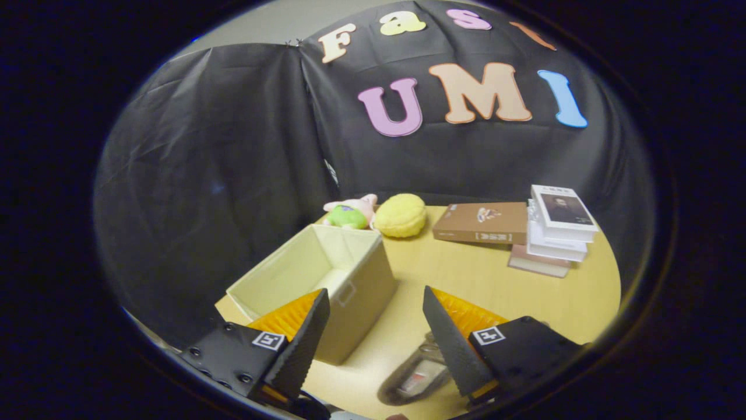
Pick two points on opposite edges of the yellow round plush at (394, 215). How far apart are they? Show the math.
True size ≈ 15.5 cm
Edges: (375, 215), (425, 215)
Size in the image = 425 - 375 = 50 px
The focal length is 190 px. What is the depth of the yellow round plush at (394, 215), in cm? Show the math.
Distance = focal length · true size / size in the image = 190 · 15.5 / 50 = 58.9 cm
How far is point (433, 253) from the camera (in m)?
0.50
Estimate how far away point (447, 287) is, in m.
0.38
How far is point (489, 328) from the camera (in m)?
0.07
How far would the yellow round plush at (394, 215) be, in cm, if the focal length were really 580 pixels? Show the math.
Distance = focal length · true size / size in the image = 580 · 15.5 / 50 = 179.8 cm
